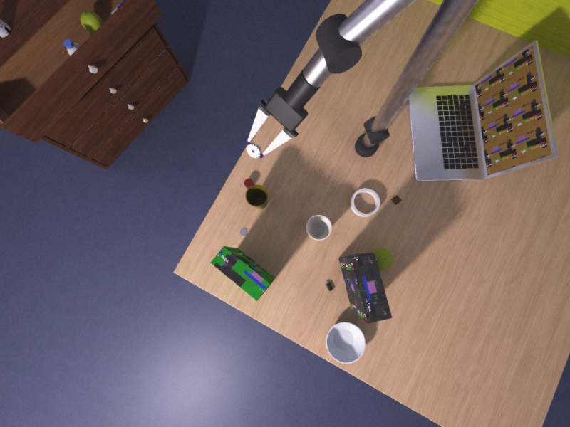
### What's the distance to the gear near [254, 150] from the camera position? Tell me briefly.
Looks like 28 in.

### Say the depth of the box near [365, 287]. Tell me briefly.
I'd estimate 27 in.

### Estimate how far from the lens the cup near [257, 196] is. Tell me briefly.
About 37 in from the camera.

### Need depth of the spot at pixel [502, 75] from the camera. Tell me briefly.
It's 34 in away.

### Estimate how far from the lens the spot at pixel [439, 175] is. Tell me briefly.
Approximately 37 in.

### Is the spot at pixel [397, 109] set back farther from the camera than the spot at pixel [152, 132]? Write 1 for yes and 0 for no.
0

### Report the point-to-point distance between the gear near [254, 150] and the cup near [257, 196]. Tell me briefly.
I'd say 11 in.

